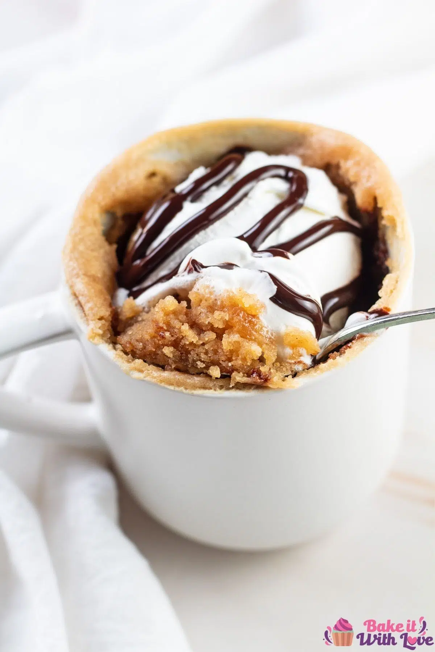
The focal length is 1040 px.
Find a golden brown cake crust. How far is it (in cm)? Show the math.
Position in the image: (170, 171)
Opposite edges: (63, 251), (392, 179)
Apparent size = sqrt((392 - 63)**2 + (251 - 179)**2) = 337 px
Real size ~ 8.8 cm
Distance from the camera = focal length * real size / apparent size = 1040 * 8.8 / 337 = 27.2 cm
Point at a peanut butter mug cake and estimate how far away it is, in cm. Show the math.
Position in the image: (236, 252)
Opposite edges: (69, 286), (405, 221)
Apparent size = sqrt((405 - 69)**2 + (286 - 221)**2) = 342 px
Real size ~ 8.5 cm
Distance from the camera = focal length * real size / apparent size = 1040 * 8.5 / 342 = 25.8 cm
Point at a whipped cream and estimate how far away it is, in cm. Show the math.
Position in the image: (252, 267)
Opposite edges: (146, 253), (359, 241)
Apparent size = sqrt((359 - 146)**2 + (253 - 241)**2) = 213 px
Real size ~ 5.2 cm
Distance from the camera = focal length * real size / apparent size = 1040 * 5.2 / 213 = 25.4 cm
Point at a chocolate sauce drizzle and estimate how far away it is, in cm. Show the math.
Position in the image: (252, 236)
Opposite edges: (138, 222), (359, 234)
Apparent size = sqrt((359 - 138)**2 + (234 - 222)**2) = 221 px
Real size ~ 5.5 cm
Distance from the camera = focal length * real size / apparent size = 1040 * 5.5 / 221 = 25.9 cm
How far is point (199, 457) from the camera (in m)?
0.245
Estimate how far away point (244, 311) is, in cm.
22.8
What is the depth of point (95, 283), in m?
0.254
